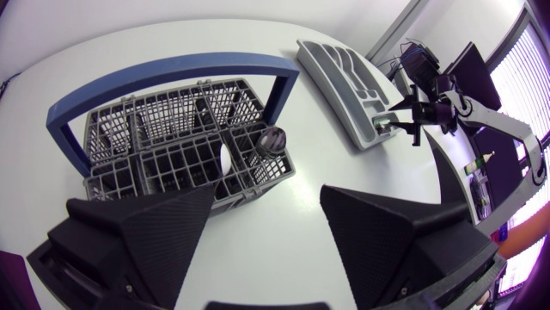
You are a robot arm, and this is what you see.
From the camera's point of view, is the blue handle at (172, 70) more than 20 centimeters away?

no

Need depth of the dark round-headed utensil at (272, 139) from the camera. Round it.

Close to 21 centimeters.

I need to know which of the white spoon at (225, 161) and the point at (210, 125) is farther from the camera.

The point at (210, 125) is farther.

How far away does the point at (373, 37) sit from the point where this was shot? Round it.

It's roughly 103 centimeters from the lens.

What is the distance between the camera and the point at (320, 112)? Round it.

Estimated at 47 centimeters.

